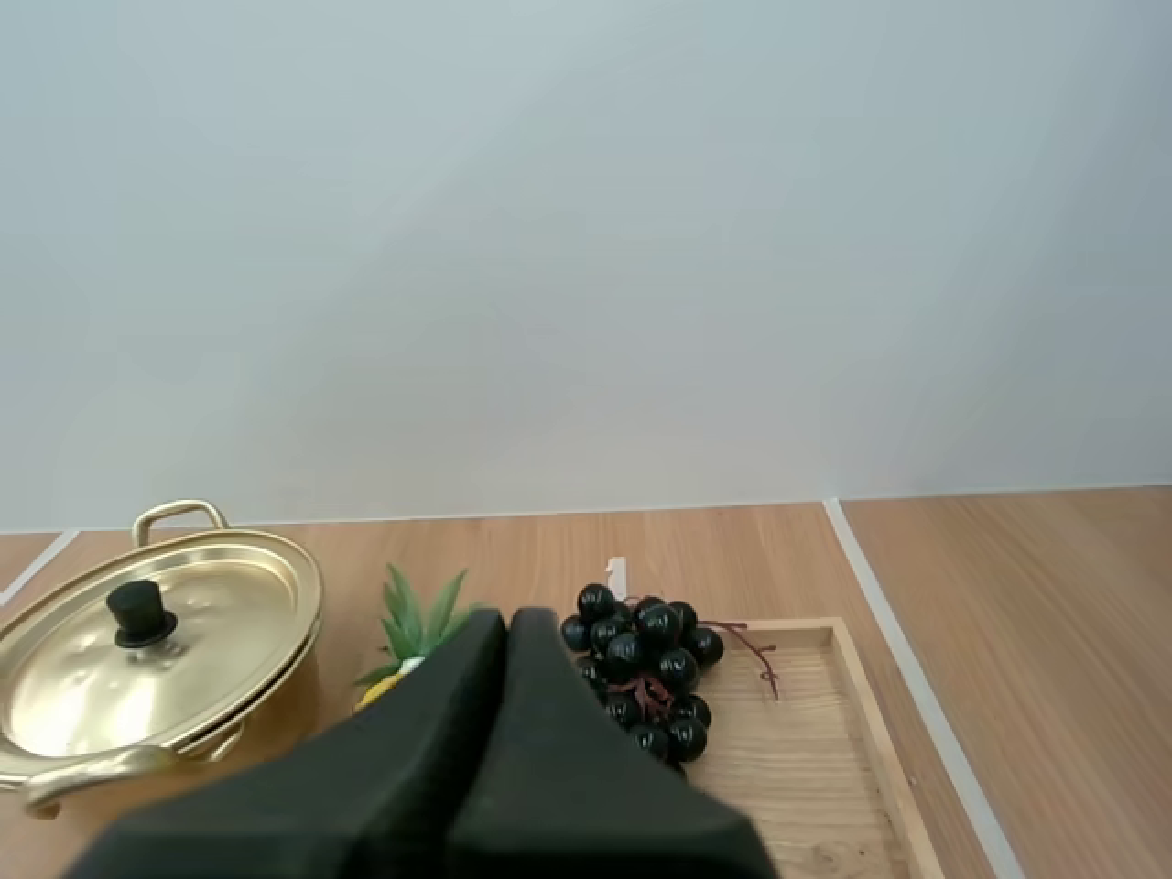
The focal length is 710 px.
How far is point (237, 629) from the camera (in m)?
0.36
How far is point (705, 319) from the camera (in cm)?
47.2
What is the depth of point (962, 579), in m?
0.46
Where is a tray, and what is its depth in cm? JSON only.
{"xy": [803, 760], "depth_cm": 34.4}
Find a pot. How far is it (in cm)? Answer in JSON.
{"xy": [160, 672], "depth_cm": 33.3}
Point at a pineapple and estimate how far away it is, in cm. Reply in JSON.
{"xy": [412, 632], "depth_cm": 36.9}
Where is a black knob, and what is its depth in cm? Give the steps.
Location: (136, 603)
Opposite edges: (133, 580), (149, 642)
Span in the image = √((149 − 133)² + (642 − 580)²) = 64 px
Physical span ≈ 3.2 cm
Depth = focal length × physical span / span in the image = 710 × 3.2 / 64 = 35.5 cm
